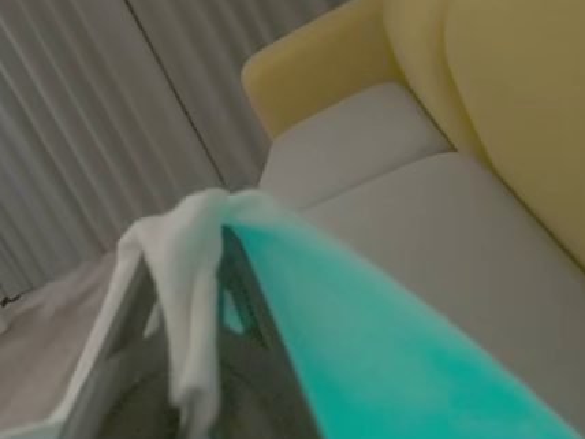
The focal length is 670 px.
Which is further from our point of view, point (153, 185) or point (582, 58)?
point (153, 185)

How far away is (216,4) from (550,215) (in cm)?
289.6

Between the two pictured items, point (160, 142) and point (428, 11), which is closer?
point (428, 11)

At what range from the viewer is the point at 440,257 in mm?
1090

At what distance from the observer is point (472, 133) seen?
156.6 centimetres

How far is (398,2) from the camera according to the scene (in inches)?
84.28

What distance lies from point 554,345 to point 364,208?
0.683 m

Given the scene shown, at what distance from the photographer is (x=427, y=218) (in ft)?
4.145

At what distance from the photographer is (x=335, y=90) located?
111.85 inches

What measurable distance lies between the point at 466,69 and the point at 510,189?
9.35 inches

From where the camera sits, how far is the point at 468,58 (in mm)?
1249

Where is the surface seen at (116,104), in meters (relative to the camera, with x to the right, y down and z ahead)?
(-1.008, -0.662, 3.764)

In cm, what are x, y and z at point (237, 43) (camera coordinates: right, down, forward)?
(-30.4, -96.6, 365.6)

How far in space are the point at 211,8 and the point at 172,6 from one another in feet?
0.691

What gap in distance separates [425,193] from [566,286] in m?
0.500

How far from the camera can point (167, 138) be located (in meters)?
3.835

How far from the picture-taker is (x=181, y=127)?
3815mm

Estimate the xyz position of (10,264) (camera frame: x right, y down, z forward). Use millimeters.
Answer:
(-1792, 292, 4094)

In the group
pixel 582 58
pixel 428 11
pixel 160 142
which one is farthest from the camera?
pixel 160 142

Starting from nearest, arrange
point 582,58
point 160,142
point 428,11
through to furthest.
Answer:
1. point 582,58
2. point 428,11
3. point 160,142

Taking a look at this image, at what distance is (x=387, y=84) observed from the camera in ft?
8.817

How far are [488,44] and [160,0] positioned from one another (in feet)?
9.377
